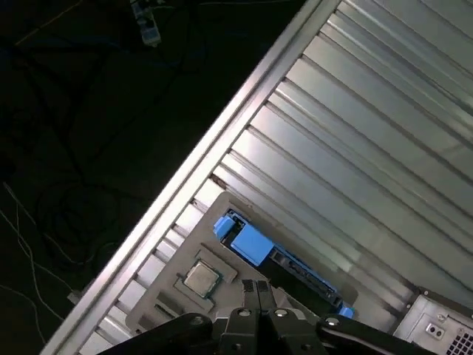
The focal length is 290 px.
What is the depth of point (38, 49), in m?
0.898
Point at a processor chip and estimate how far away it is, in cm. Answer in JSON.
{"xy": [201, 280], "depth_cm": 35.0}
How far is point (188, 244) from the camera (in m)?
0.363
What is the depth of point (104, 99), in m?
1.192
